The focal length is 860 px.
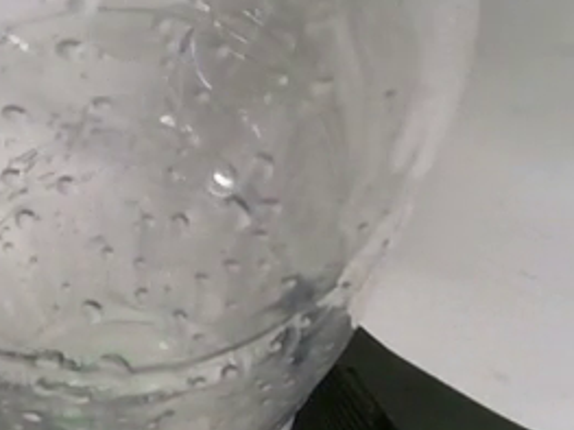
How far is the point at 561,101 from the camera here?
0.21m

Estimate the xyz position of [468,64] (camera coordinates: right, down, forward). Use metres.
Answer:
(0.041, -0.035, 0.202)

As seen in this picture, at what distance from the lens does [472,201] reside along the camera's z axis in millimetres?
239

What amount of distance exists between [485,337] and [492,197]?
6.6 centimetres

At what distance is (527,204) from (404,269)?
0.144 feet

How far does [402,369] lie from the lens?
0.332 feet

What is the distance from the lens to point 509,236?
0.25 meters

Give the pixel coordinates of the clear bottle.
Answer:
(118, 97)

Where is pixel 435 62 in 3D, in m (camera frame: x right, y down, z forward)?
(0.033, -0.035, 0.202)

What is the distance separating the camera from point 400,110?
0.687 ft

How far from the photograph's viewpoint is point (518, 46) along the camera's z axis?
19.9cm

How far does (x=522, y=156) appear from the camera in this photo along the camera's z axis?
22.4cm

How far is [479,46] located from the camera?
200 mm

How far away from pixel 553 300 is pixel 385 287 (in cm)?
4.9
